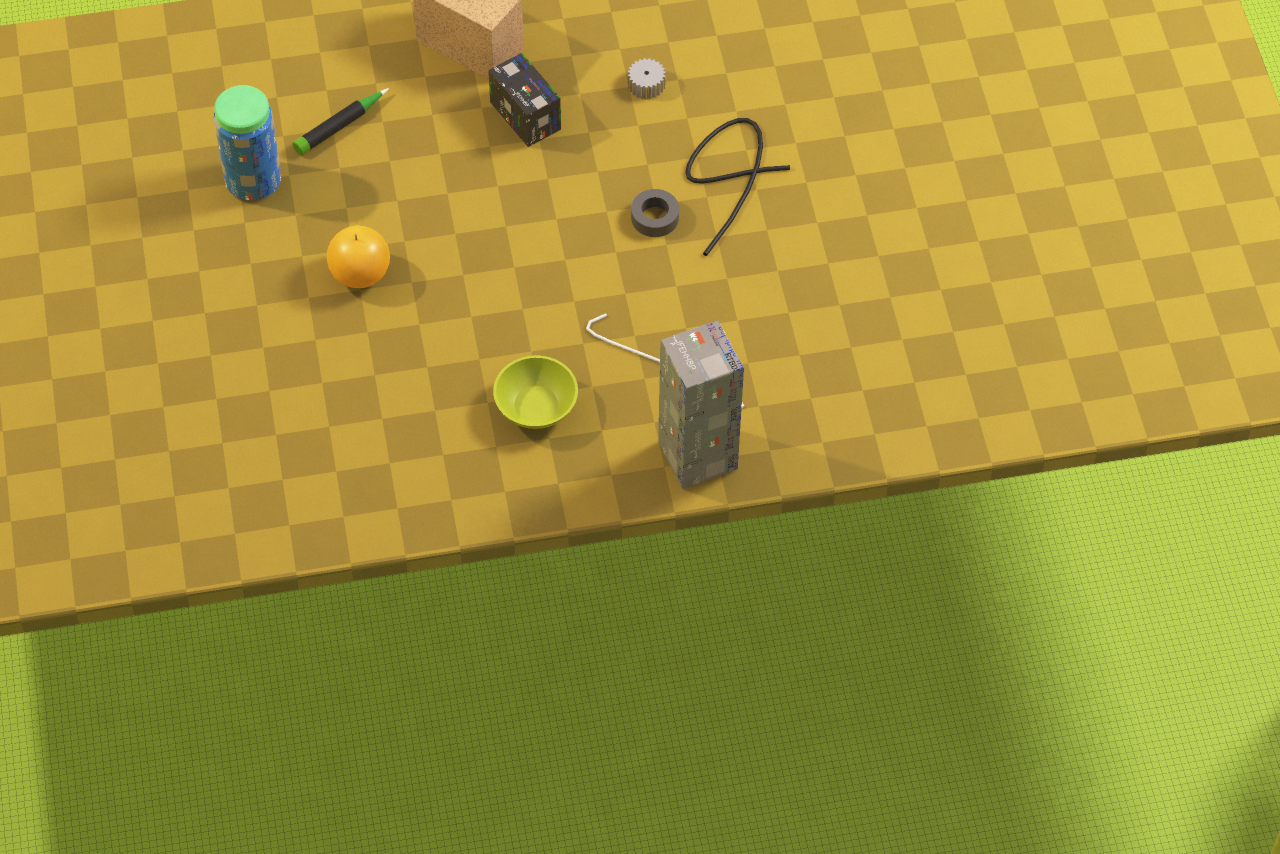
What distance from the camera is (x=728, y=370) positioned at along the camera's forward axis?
327.6cm

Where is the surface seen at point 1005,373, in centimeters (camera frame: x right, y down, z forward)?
(41.5, -6.1, 352.0)

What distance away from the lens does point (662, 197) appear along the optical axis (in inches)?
142.83

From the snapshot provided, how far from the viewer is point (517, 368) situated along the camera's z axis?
11.455 ft

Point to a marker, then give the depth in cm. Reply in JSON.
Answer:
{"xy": [335, 123], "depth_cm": 368.6}

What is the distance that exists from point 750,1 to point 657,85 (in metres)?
0.19

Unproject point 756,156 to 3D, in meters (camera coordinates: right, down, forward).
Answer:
(0.138, -0.321, 3.681)

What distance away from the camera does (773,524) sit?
4.27 m

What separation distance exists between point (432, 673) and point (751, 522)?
19.33 inches

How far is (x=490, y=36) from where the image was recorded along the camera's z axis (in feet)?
12.05

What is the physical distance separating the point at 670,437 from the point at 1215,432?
2.024ft

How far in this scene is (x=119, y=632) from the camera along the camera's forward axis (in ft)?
13.68

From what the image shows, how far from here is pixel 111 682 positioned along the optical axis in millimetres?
4127

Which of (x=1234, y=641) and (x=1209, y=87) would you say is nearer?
(x=1209, y=87)

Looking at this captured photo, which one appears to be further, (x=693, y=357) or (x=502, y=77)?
(x=502, y=77)

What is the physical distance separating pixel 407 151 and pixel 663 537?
805 mm

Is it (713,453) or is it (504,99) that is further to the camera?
(504,99)

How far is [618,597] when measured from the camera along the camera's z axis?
4203mm
